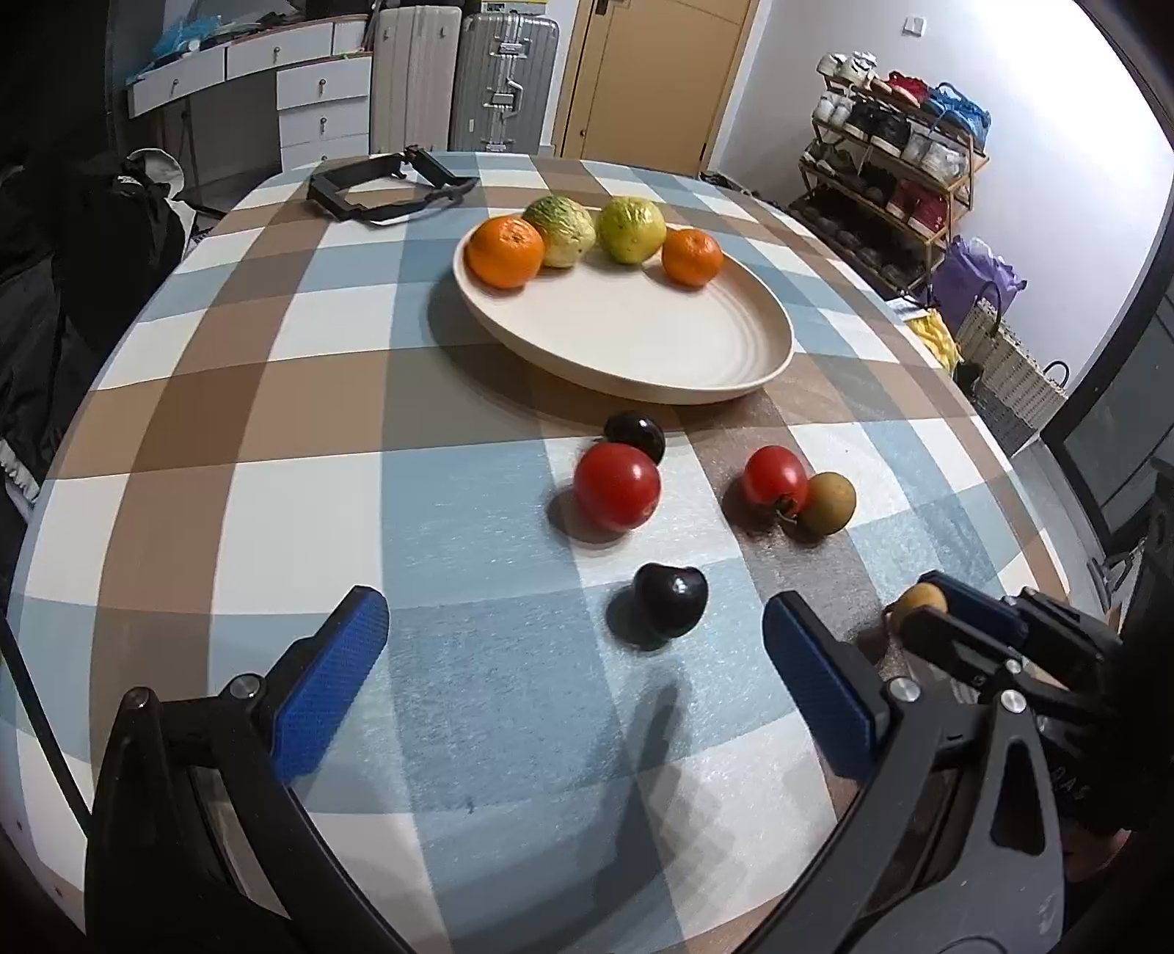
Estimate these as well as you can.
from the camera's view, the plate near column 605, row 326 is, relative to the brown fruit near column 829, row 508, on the left.
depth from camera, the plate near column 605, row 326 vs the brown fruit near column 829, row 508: farther
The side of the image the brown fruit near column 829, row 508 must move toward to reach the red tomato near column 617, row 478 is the left.
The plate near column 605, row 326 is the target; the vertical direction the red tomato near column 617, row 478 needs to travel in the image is up.
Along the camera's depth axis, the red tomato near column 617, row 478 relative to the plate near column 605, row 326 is closer.
